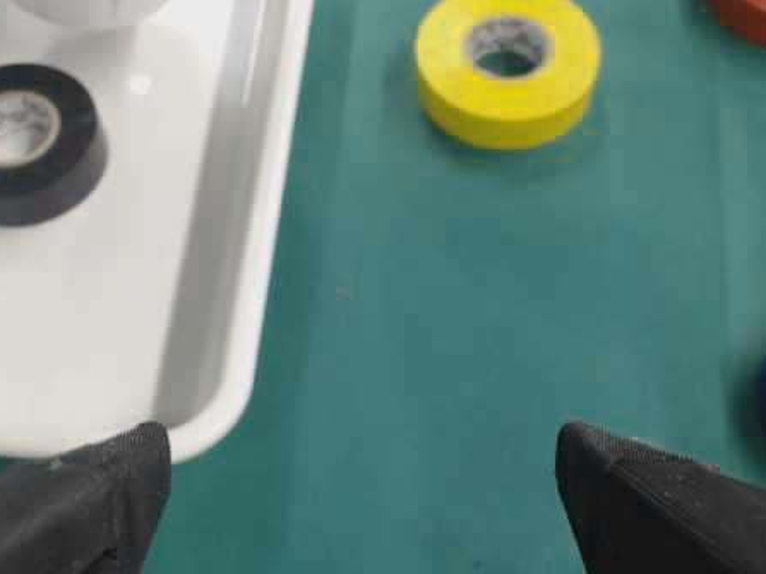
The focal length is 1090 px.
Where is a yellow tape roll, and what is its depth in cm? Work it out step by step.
Position in the image: (490, 110)
Opposite edges: (418, 74), (597, 74)
Size in the image = 597 - 418 = 179 px
True size ≈ 7.1 cm
Depth = focal length · true size / size in the image = 1090 · 7.1 / 179 = 43.2 cm
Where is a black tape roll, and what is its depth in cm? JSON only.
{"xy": [14, 139], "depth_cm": 43.3}
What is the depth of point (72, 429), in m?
0.39
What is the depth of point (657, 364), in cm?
39.9
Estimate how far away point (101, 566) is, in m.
0.14
